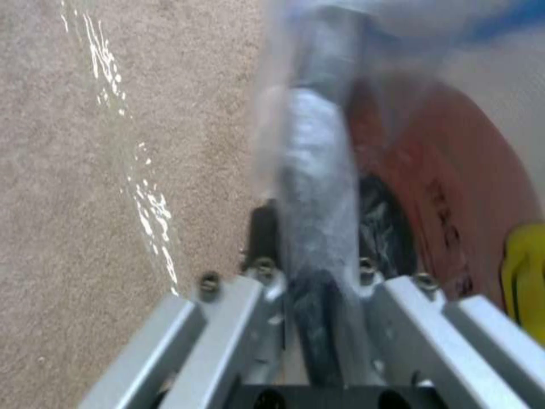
the spot at (15,62) depth value (millimeters): 335
proximity winner the spot at (223,96) vs the spot at (505,173): spot at (505,173)
point-to-point distance the spot at (498,153)–the spot at (84,54) (millimeters): 437
